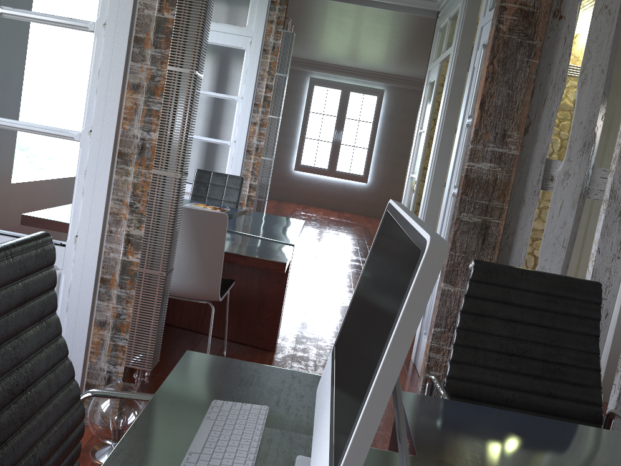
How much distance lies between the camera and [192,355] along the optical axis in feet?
4.54

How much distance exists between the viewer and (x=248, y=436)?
1.04 metres

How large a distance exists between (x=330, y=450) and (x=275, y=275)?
2.64m

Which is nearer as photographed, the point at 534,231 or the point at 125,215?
the point at 125,215

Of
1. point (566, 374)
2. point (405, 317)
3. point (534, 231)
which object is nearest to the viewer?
point (405, 317)

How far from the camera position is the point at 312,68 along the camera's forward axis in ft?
37.3

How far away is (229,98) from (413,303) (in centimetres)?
484

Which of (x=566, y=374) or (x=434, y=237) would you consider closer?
(x=434, y=237)

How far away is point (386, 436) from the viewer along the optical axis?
2.68m

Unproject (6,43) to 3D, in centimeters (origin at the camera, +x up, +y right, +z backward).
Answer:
(75, -120, -214)

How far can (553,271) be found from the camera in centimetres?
209

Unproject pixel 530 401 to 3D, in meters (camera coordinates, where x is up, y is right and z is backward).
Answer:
(-0.51, 0.67, -1.72)

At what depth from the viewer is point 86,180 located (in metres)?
2.18

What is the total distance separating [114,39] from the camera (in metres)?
2.09

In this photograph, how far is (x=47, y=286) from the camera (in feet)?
3.70

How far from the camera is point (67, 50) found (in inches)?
84.0

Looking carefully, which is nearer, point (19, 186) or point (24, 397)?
point (24, 397)

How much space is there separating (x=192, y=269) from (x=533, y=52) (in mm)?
1729

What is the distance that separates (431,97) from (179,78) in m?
3.33

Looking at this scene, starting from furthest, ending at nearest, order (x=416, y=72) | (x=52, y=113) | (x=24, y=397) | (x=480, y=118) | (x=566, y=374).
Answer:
(x=416, y=72) → (x=52, y=113) → (x=480, y=118) → (x=566, y=374) → (x=24, y=397)

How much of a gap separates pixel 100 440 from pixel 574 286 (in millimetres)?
1725

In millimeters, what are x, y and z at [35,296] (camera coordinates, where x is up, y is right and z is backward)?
(-124, -537, -1090)

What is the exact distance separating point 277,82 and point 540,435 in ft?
14.2
